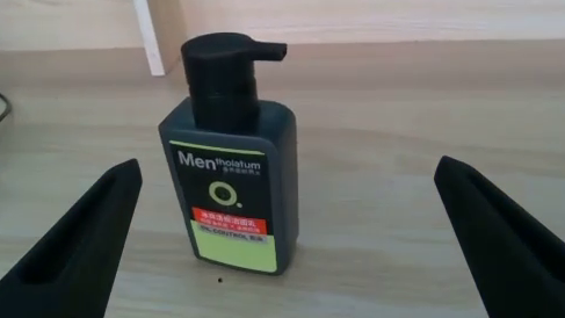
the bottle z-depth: 178 mm
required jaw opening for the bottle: 68 mm
